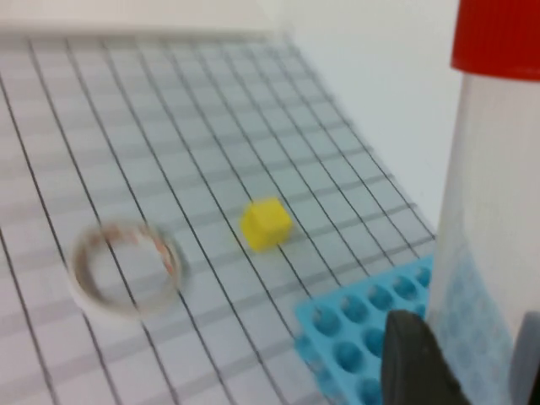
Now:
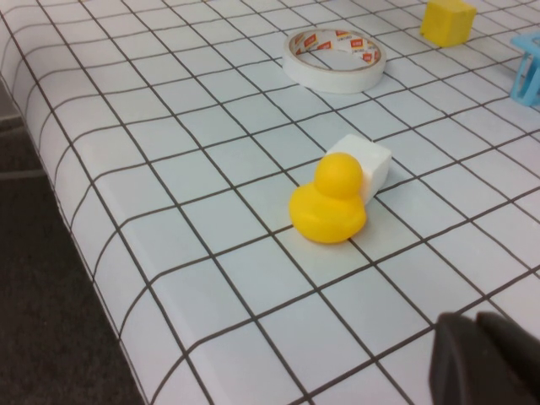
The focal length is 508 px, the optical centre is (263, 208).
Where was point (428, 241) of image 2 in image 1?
out of view
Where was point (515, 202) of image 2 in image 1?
out of view
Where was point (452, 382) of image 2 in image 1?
on the gripper
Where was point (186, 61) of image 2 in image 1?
out of view
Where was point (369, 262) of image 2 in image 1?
out of view
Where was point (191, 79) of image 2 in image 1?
out of view
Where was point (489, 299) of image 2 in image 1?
out of view
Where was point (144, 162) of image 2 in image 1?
out of view
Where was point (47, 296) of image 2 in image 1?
out of view
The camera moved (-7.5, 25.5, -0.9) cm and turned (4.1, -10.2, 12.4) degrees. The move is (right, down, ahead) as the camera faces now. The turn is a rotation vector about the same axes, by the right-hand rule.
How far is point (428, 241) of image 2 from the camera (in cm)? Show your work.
Same point in image 1: out of view, so can't triangulate
Depth by eye ≈ 30.7 cm
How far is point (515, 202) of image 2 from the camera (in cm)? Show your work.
Same point in image 1: out of view, so can't triangulate
Depth by eye ≈ 34.0 cm
